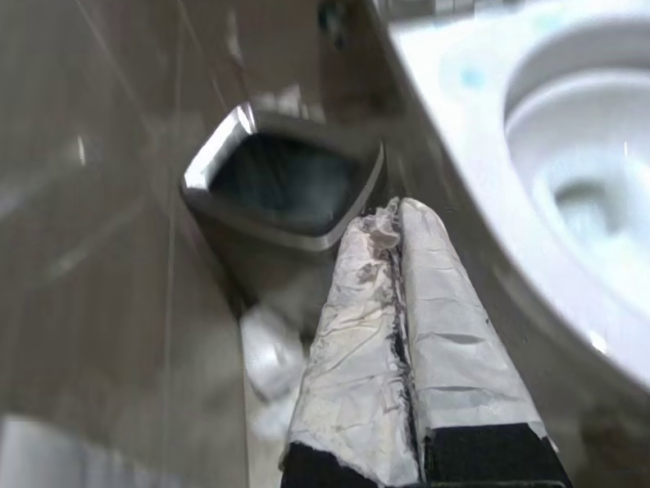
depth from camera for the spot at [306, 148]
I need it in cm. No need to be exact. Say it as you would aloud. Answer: seventy centimetres
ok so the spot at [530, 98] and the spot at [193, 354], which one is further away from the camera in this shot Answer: the spot at [193, 354]
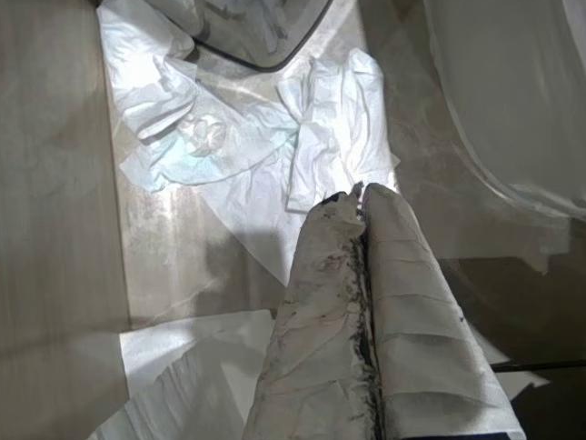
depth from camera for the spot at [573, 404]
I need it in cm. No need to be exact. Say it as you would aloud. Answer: fifty-six centimetres
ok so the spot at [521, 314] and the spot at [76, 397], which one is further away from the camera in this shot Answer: the spot at [521, 314]
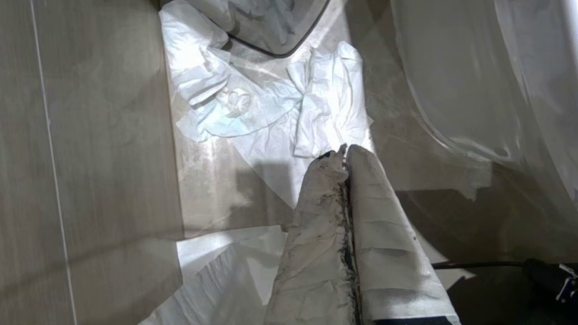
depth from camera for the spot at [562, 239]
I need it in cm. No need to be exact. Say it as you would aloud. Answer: fifty-six centimetres
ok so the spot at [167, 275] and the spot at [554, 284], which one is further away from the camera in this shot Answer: the spot at [167, 275]
